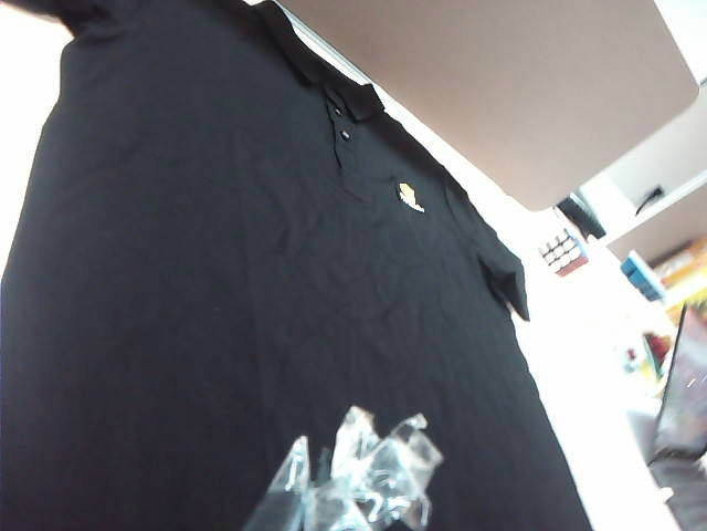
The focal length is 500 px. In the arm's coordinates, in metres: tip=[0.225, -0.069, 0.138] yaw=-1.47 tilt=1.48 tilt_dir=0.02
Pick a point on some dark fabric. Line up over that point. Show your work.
Dark fabric: at (224, 279)
Where the gripper would land: below the image
Offset right in the image ≈ 0.004 m
Offset up in the image ≈ 0.171 m
Image right, in the arm's axes = (cos(yaw), sin(yaw)) = (cos(-1.47), sin(-1.47)) = (0.101, -0.995)
Image up, in the arm's axes = (-sin(yaw), cos(yaw)) = (0.995, 0.101)
Move = offset right × image right + offset up × image up = 0.004 × (0.101, -0.995) + 0.171 × (0.995, 0.101) = (0.171, 0.013) m
Target = tip + move = (0.225, -0.069) + (0.171, 0.013) = (0.396, -0.056) m
Distance to move = √(0.171² + 0.013²) = 0.171 m
Lined up to begin with (within 0.02 m)? 0.171 ≥ 0.02, so no
